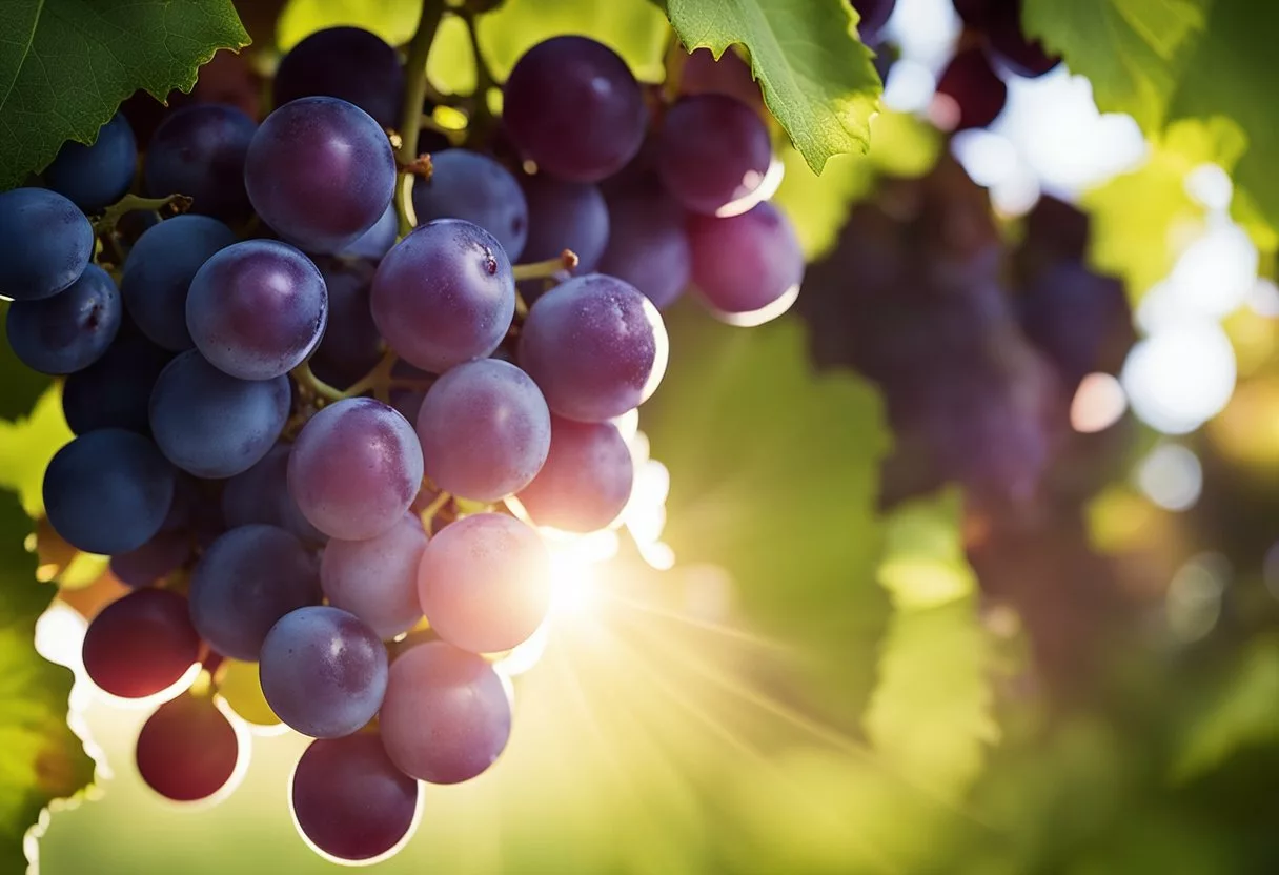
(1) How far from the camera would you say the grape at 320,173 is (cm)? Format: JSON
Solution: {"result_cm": 21.7}
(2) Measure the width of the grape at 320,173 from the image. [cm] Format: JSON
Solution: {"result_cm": 1.9}
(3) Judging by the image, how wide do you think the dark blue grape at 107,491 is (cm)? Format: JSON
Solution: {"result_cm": 1.7}
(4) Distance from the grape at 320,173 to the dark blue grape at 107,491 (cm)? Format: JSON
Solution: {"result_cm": 5.0}
